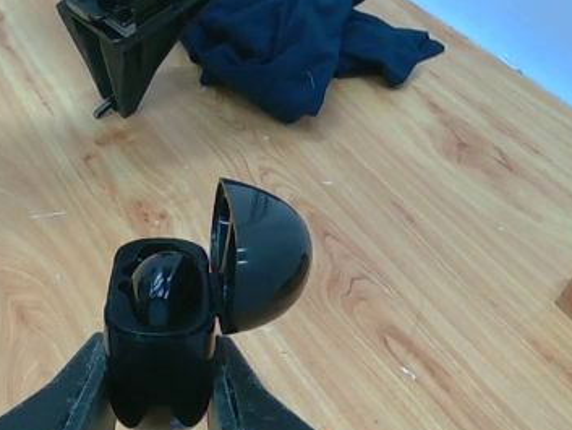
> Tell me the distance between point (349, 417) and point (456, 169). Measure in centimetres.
about 25.9 cm
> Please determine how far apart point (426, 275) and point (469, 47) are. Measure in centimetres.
about 36.2 cm
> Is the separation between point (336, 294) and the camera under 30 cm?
no
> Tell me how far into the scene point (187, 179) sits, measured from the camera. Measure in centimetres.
about 44.3 cm
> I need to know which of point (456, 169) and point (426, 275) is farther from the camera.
point (456, 169)
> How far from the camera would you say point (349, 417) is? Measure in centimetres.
about 32.3 cm
